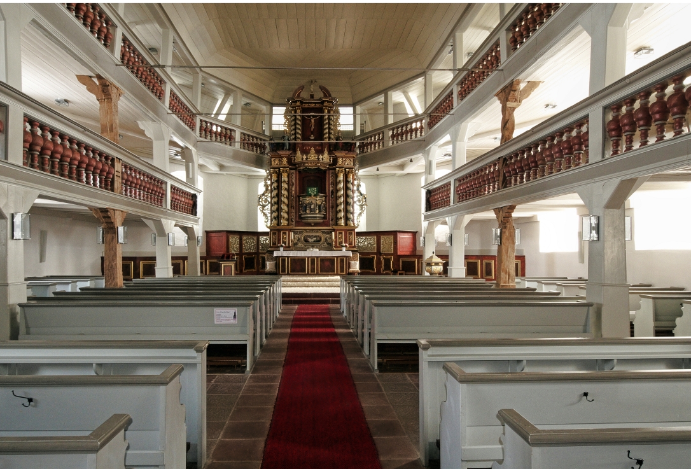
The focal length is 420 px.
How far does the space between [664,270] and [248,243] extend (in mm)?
13354

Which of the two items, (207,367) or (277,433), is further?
(207,367)

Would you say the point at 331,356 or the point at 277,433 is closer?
the point at 277,433

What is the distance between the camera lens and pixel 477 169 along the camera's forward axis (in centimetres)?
902

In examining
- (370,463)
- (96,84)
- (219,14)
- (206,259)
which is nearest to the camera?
(370,463)

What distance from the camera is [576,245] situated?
1403cm

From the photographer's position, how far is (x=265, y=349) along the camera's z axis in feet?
20.3

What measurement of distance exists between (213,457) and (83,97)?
31.4 feet

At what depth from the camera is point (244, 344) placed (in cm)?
603

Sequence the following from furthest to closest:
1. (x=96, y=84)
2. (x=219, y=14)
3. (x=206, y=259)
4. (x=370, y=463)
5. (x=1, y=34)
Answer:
(x=206, y=259) → (x=219, y=14) → (x=96, y=84) → (x=1, y=34) → (x=370, y=463)

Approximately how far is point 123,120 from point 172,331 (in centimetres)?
833

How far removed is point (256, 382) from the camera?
15.1 ft

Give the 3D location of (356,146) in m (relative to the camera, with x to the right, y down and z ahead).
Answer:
(0.40, -3.37, 16.37)

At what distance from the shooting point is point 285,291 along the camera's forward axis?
12084 mm

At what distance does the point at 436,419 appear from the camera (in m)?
2.92

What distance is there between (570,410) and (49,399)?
267cm

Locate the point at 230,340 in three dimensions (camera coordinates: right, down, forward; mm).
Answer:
(-1399, 1276, 5014)

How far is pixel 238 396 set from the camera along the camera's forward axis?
13.6 feet

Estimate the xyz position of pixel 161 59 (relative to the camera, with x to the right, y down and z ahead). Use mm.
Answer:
(-4610, -4363, 10487)

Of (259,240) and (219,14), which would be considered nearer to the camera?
(219,14)

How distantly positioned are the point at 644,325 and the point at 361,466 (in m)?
5.93

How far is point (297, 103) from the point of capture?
1586cm

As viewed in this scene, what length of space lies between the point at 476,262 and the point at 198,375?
15.1m
